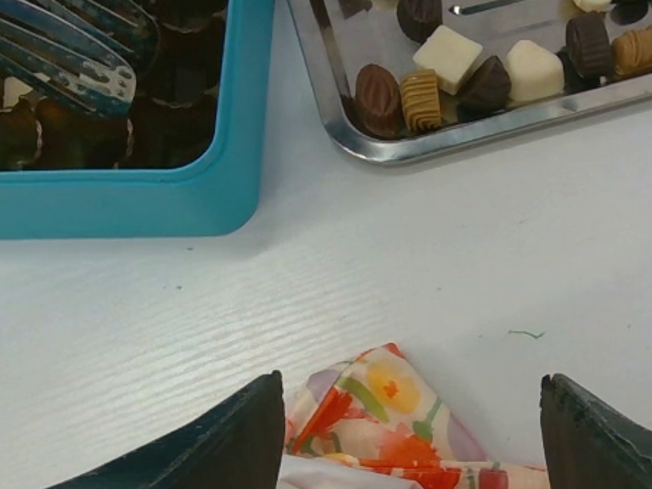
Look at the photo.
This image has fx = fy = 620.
1. Let me know the depth of the teal box. Answer in meters. Round it.
0.28
2. Determine the length of the rounded chocolate at pixel 376,102. Answer in meters. Round it.
0.04
3. would the rounded chocolate at pixel 376,102 be more than 0.01 metres across
(yes/no)
Yes
